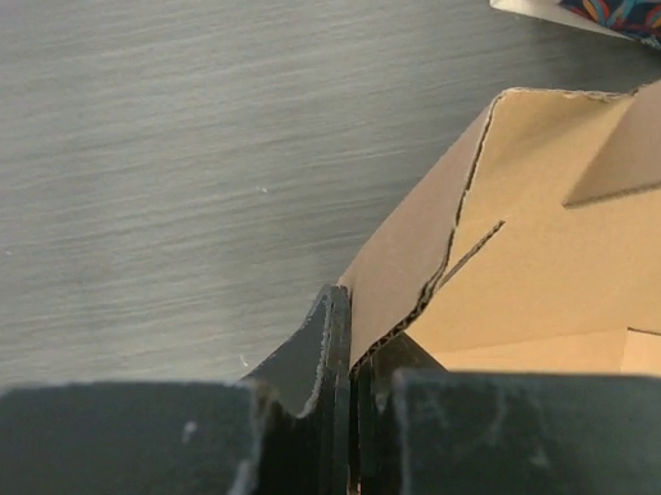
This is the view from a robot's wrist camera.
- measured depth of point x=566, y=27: 43.1 cm
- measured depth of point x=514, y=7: 43.2 cm
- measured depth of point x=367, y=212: 42.8 cm
